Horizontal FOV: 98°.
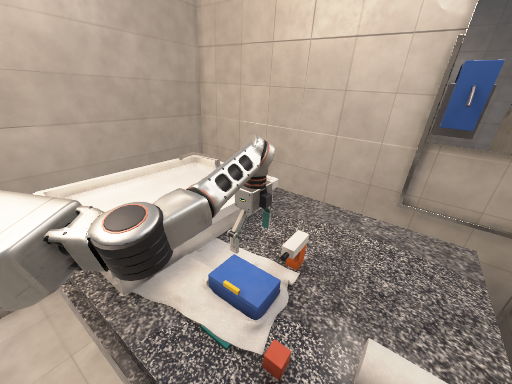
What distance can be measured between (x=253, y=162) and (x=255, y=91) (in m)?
1.595

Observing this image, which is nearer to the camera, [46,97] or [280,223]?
[280,223]

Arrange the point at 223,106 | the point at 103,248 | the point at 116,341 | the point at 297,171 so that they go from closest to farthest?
the point at 103,248 → the point at 116,341 → the point at 297,171 → the point at 223,106

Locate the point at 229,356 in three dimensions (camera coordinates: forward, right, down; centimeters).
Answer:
(58.3, -6.9, 42.6)

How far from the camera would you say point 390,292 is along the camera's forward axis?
80.1 cm

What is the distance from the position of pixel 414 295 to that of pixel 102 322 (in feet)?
3.409

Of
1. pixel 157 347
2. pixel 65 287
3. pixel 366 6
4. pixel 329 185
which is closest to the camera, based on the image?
pixel 157 347

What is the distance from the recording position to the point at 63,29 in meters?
1.348

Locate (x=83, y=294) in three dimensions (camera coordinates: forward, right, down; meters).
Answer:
(0.747, -0.572, 0.340)

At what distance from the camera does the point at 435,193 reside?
1390 millimetres

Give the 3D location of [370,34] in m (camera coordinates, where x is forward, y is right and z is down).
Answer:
(1.333, 0.677, -0.932)

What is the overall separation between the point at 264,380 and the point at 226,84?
209.9 centimetres

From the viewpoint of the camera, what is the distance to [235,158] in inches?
18.73

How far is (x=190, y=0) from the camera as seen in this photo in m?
1.920

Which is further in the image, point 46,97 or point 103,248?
point 46,97

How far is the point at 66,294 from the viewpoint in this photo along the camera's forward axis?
2.557ft

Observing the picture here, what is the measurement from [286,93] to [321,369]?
5.548ft

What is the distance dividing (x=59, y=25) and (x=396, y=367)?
85.34 inches

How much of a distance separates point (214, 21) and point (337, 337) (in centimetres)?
233.5

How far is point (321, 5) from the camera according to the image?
1431 mm

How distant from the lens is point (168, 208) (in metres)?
0.356

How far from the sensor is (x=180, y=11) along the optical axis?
6.163 ft

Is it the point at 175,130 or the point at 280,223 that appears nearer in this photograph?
the point at 280,223
